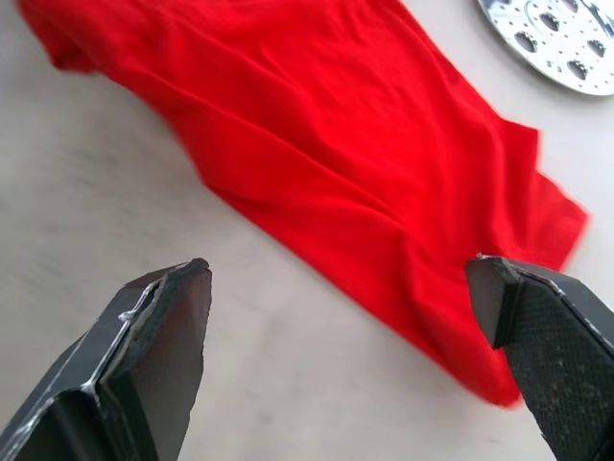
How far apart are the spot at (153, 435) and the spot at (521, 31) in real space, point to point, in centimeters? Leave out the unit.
45

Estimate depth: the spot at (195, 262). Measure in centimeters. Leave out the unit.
9

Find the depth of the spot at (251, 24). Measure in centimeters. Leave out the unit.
25

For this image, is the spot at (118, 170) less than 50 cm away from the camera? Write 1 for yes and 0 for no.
1

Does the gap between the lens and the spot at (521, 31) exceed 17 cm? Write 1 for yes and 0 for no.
1

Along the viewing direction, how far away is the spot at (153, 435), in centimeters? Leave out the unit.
6

